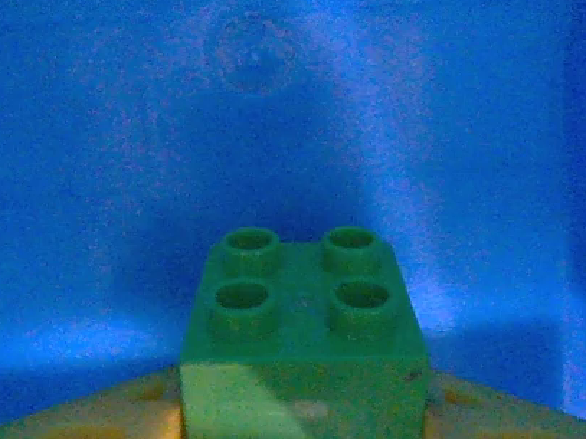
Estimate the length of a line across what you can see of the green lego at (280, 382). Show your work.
Real size ≈ 3.1 cm
Opposite edges: (182, 382), (425, 382)
Size in the image = 425 - 182 = 243 px
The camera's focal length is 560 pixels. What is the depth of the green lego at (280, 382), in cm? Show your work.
Distance = focal length * real size / size in the image = 560 * 3.1 / 243 = 7.1 cm
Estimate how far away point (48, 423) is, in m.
0.069
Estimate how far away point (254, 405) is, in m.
0.072
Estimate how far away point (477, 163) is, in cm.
11.4
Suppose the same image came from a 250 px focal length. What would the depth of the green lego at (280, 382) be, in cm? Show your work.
Distance = focal length * real size / size in the image = 250 * 3.1 / 243 = 3.2 cm
